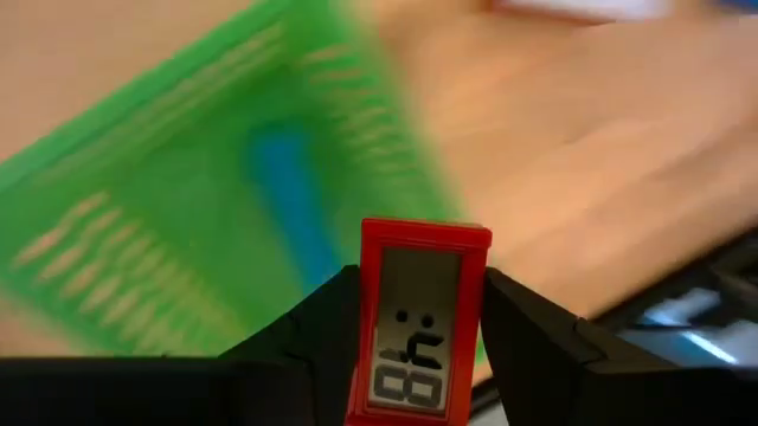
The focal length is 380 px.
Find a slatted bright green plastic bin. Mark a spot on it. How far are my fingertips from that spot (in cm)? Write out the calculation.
Where the fingertips would meet: pixel (418, 283), depth ≈ 11.0 cm
Slatted bright green plastic bin: pixel (148, 259), depth ≈ 16.2 cm
Forward = object depth - fingertip depth = 16.2 - 11.0 = 5.2 cm
Right of the fingertips ≈ -10.9 cm
Down from the fingertips ≈ -0.1 cm
Total distance = √(forward² + right² + down²) = √(5.2² + (-10.9)² + (-0.1)²) = 12.1 cm
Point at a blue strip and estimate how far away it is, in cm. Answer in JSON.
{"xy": [277, 154], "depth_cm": 16.2}
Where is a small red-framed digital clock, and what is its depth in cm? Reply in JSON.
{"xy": [422, 256], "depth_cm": 9.8}
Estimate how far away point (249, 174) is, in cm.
16.2
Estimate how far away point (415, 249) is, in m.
0.098
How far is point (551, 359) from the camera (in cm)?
6.6
